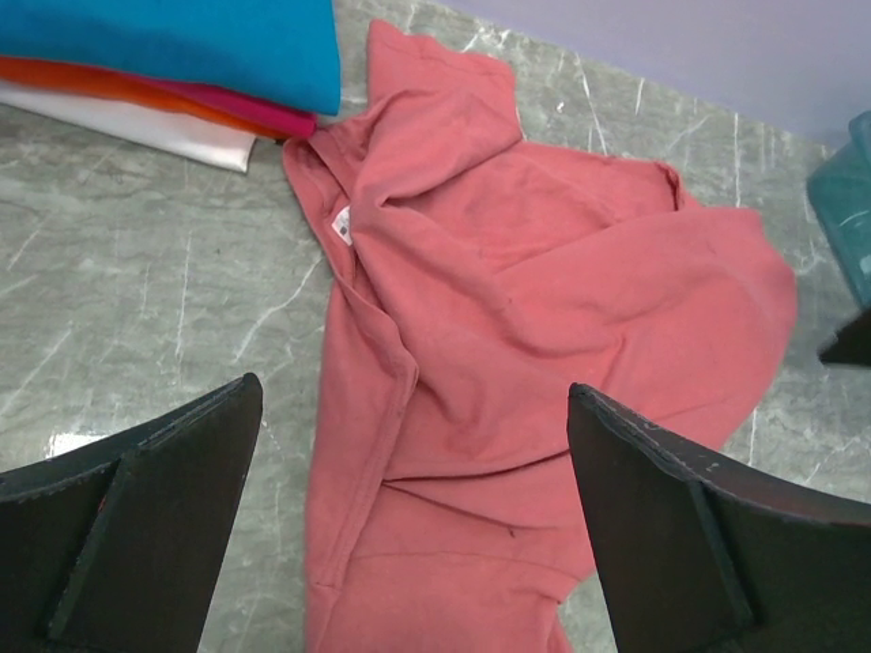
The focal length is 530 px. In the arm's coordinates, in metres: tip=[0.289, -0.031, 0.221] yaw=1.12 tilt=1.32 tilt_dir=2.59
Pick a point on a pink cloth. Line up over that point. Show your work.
Pink cloth: pixel (512, 268)
Going straight down, the gripper lands at: (299, 486)
Offset right in the picture ≈ 0.153 m
Offset up in the picture ≈ 0.186 m
Picture right, in the arm's axes = (cos(yaw), sin(yaw)) = (cos(1.12), sin(1.12)) = (0.436, 0.900)
Picture up, in the arm's axes = (-sin(yaw), cos(yaw)) = (-0.900, 0.436)
Move = offset right · picture right + offset up · picture up = 0.153 · (0.436, 0.900) + 0.186 · (-0.900, 0.436) = (-0.101, 0.219) m
New position = tip + move = (0.289, -0.031) + (-0.101, 0.219) = (0.188, 0.188) m
Length of the move = √((-0.101)² + 0.219²) = 0.241 m
Already lined up (within 0.02 m)? 0.241 ≥ 0.02, so no
